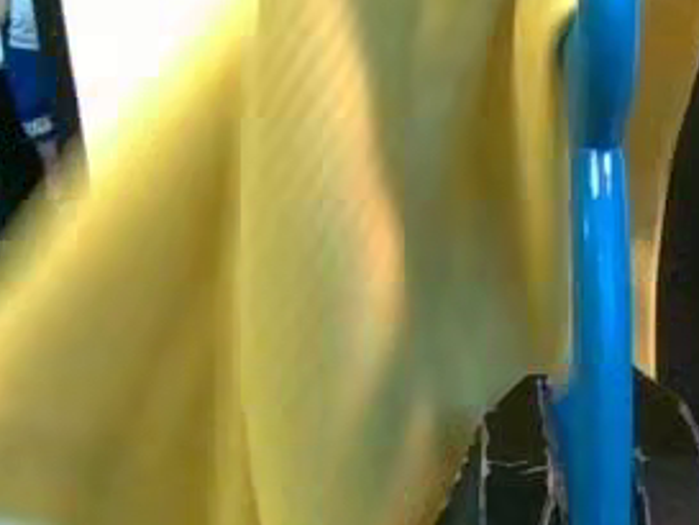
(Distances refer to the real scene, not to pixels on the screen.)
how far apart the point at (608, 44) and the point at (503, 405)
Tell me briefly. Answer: 3.1 cm or so.
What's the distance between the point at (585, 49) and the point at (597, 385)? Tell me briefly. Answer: 2.6 cm
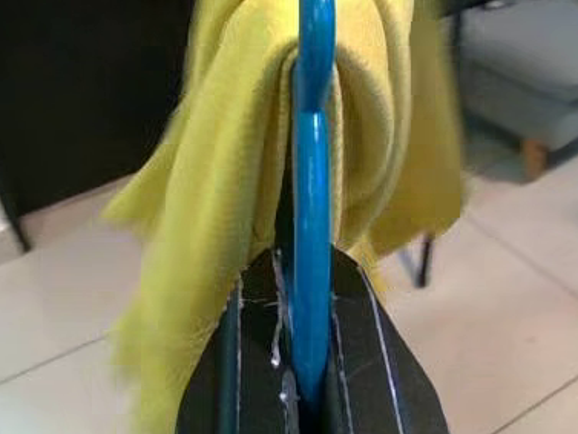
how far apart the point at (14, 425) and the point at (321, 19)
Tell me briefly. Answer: 105.9 cm or so.
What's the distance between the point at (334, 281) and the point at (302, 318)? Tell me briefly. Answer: 1.2 cm
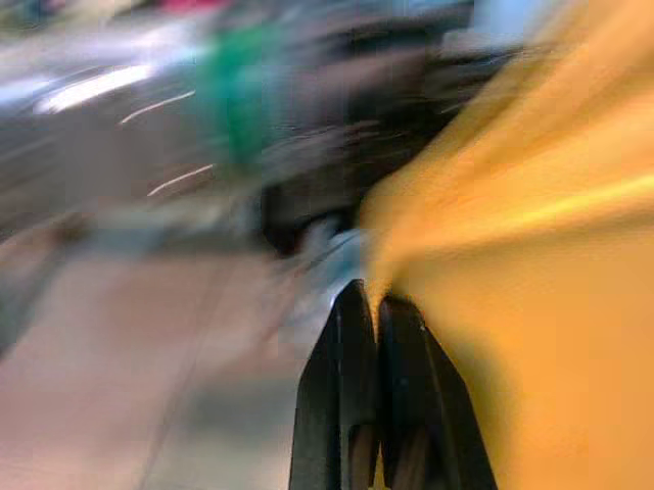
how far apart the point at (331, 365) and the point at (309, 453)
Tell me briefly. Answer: 1.4 cm or so.
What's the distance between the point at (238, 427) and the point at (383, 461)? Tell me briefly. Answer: 87.6 cm
